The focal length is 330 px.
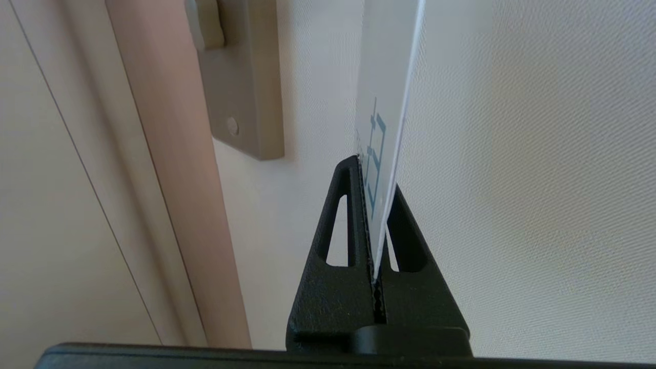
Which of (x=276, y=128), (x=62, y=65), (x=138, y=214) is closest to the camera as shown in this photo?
(x=276, y=128)

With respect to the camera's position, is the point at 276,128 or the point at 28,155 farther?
the point at 28,155

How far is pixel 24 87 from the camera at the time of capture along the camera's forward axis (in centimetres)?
33.3

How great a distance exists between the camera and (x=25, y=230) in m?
0.391

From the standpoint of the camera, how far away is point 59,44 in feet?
1.120

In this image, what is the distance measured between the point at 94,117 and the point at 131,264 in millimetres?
247

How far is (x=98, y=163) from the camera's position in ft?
1.383

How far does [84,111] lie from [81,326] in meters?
0.342

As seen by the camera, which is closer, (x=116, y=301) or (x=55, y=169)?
(x=55, y=169)

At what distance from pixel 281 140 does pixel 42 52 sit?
288 millimetres

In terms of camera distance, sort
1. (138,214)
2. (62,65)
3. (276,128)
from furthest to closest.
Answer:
(138,214) > (62,65) > (276,128)

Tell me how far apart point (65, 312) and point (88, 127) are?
282mm

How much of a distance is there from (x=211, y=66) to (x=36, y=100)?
0.239 meters

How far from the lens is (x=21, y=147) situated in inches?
13.90

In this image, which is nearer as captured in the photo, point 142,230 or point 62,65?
point 62,65

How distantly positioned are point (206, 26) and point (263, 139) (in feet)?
0.266

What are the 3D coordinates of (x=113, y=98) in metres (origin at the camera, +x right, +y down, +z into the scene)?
(-0.270, -0.111, 0.410)

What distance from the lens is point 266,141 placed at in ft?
0.793

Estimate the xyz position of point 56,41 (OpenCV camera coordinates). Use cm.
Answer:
(-28.1, -15.0, 33.8)

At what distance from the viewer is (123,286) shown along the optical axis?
0.530 m

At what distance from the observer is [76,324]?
0.499 meters

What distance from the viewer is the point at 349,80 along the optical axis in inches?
7.26

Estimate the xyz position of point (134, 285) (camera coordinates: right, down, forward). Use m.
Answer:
(-0.324, 0.165, 0.546)
